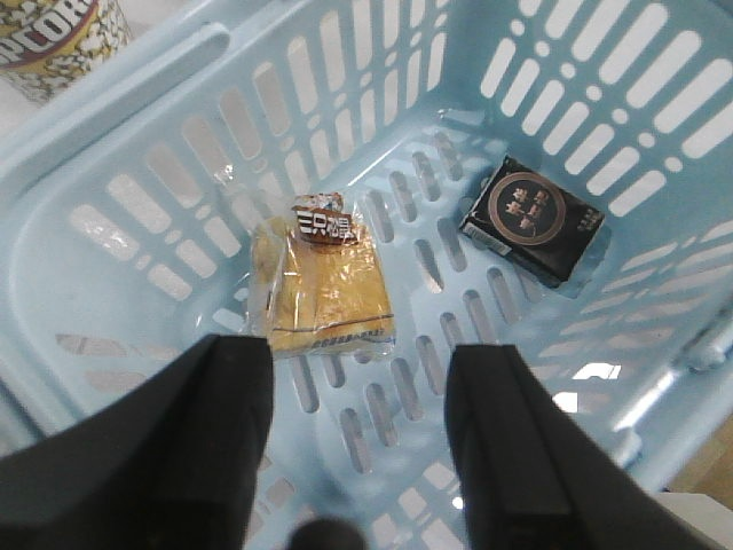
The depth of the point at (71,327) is 9 inches.
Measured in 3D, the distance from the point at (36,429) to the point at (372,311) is 7 inches.
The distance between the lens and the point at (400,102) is 15 inches.
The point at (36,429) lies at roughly 7 inches from the camera.
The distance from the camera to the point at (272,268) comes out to 11 inches.
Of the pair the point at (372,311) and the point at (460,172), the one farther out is the point at (460,172).
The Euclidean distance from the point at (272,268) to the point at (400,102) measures 6 inches.
